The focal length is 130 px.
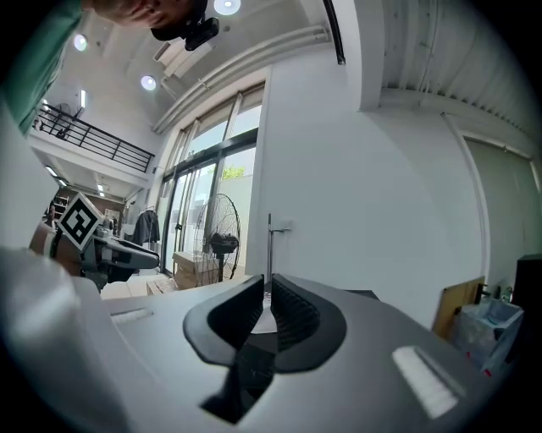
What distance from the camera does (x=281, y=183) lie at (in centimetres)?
113.4

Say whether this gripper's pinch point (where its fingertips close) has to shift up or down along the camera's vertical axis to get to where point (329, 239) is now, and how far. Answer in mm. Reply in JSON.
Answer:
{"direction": "down", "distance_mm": 157}

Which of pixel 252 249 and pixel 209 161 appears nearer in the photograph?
pixel 252 249

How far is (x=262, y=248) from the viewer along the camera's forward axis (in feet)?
3.591

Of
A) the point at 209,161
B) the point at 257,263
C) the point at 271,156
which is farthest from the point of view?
the point at 209,161

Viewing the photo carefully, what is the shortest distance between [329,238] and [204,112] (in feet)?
14.189

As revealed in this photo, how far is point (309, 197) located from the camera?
1004mm

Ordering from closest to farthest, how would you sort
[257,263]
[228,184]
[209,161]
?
[257,263] → [228,184] → [209,161]

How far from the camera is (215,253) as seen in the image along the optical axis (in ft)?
3.171

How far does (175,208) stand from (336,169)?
3.015 m

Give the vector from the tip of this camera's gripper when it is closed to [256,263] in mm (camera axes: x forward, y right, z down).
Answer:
(981, -93, 409)

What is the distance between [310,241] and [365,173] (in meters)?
0.687

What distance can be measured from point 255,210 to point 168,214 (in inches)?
100.66

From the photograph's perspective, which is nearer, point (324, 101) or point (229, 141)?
point (324, 101)

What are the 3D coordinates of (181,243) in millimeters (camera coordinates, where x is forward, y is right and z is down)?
(2086, -1586, 607)

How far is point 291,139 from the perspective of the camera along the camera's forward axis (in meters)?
1.176

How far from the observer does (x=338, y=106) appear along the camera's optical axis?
1014 mm

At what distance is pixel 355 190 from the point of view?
2.802ft

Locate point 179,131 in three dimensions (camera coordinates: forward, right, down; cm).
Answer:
(342.7, -298.8, -270.8)

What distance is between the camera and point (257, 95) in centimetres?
218.2

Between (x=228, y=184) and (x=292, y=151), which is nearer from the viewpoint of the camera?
(x=292, y=151)

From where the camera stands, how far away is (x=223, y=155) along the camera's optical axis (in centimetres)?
207.7

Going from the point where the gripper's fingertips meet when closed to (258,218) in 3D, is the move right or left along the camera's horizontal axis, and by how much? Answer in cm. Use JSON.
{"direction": "left", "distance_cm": 7.3}

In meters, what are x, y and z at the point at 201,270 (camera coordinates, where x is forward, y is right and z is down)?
(1.182, -0.678, 0.612)

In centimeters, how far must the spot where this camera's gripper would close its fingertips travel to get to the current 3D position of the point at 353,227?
94.9

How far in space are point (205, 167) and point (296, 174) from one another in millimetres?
1967

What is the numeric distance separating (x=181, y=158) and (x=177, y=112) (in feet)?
5.695
